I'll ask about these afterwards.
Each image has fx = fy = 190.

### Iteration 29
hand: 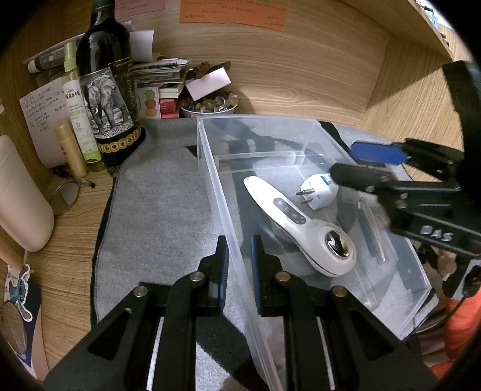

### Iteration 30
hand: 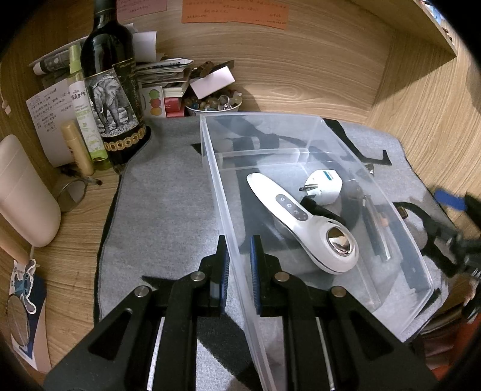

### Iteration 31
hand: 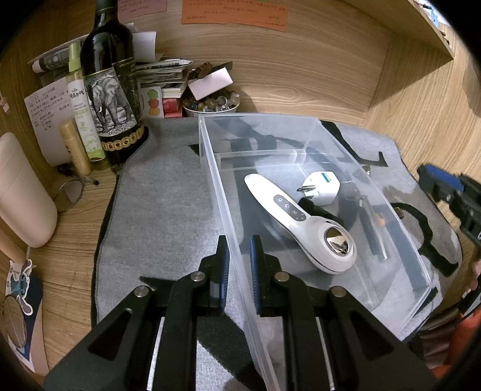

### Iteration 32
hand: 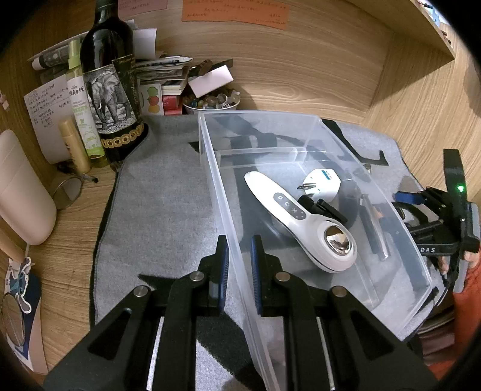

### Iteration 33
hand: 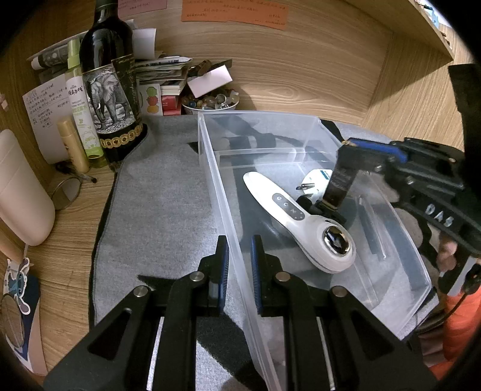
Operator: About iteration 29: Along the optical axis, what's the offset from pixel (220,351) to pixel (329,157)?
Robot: 10.4 centimetres
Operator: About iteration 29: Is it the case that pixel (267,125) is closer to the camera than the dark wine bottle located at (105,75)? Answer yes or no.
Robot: No
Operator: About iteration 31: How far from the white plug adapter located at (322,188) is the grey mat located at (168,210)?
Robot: 17.7 centimetres
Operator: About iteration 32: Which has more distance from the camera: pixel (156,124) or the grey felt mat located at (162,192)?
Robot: Pixel (156,124)
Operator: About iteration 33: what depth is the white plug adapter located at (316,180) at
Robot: 20.4 centimetres
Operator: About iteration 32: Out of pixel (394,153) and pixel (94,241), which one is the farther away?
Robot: Pixel (394,153)
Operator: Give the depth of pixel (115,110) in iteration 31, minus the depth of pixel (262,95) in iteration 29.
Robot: -21.2 centimetres
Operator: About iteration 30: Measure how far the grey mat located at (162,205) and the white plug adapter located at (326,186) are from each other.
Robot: 19.1 centimetres
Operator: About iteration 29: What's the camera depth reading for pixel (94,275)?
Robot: 13.2 centimetres
